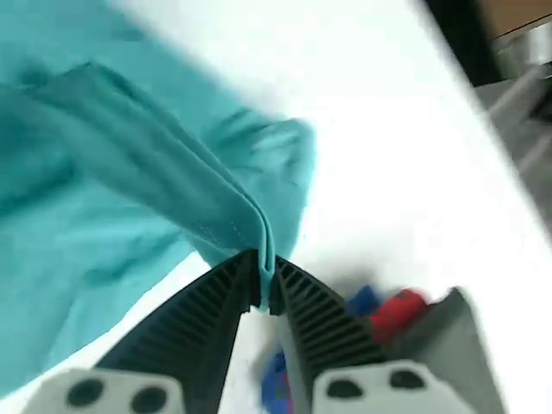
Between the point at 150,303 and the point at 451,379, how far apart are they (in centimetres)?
18.6

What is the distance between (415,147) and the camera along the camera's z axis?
33.2 cm

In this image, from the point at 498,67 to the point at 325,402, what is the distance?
1001mm

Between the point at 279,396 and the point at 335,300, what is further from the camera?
the point at 279,396

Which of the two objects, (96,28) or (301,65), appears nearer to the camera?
(96,28)

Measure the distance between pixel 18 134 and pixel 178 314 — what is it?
5.96 inches

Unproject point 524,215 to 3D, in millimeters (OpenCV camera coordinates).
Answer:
(235, 8, 382)

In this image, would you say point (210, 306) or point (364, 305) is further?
point (364, 305)

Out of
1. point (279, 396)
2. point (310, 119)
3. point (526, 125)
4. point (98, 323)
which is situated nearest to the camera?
point (98, 323)

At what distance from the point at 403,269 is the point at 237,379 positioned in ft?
0.518

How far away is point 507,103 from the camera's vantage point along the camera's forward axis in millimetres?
1370

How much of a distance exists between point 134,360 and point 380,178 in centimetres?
26.6

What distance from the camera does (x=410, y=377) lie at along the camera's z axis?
0.076 m

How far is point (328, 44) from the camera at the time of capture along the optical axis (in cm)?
30.1

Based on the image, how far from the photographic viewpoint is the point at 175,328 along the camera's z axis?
9.3cm

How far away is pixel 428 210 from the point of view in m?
0.336

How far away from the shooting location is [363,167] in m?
0.311

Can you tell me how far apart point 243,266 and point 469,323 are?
194mm

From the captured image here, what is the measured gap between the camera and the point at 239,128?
0.840 ft

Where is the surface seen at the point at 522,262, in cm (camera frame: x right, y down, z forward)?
(23.1, 5.4, 38.0)

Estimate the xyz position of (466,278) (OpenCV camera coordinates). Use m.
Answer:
(0.163, 0.064, 0.352)

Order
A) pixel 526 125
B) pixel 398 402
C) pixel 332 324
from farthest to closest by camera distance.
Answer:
pixel 526 125, pixel 332 324, pixel 398 402

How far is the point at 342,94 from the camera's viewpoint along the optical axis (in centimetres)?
30.5
